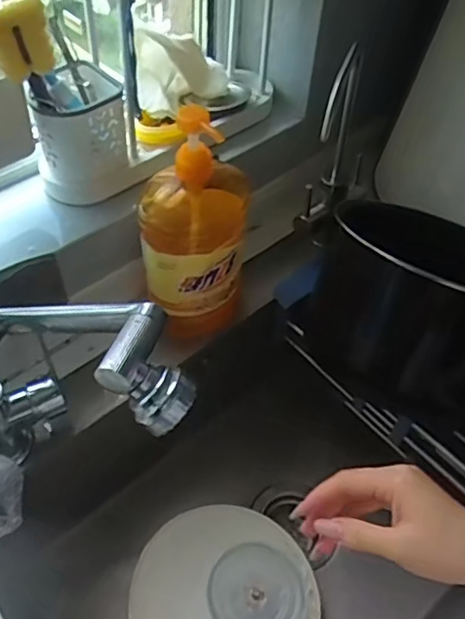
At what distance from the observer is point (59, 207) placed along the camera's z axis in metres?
0.633

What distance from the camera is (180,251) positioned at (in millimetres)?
578

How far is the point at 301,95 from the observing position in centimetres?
74.8

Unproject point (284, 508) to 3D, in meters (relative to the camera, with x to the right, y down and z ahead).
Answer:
(0.063, 0.248, 0.749)

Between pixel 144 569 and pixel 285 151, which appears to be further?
pixel 285 151

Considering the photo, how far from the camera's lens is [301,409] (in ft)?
2.616

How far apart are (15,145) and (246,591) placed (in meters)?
0.519

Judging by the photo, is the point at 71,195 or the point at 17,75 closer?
the point at 17,75

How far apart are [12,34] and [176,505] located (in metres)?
0.591

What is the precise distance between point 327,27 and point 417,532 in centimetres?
64.9

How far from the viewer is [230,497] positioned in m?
0.795

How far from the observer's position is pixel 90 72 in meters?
0.591

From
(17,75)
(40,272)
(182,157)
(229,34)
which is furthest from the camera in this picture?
(229,34)

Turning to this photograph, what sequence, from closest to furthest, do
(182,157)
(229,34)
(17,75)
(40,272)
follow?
(17,75), (182,157), (40,272), (229,34)

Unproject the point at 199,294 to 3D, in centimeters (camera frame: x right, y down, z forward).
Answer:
(-3.7, -1.7, 63.2)

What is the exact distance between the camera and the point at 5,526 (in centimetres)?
52.9

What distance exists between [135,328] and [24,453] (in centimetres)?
26.8

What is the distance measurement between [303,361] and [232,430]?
0.129 metres

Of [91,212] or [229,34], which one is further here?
[229,34]

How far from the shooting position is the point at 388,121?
0.977 metres

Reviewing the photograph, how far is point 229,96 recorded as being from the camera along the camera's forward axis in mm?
705

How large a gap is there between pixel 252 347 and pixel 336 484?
0.324 metres

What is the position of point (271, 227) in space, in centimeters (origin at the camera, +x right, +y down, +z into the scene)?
(5.1, -11.2, 79.0)
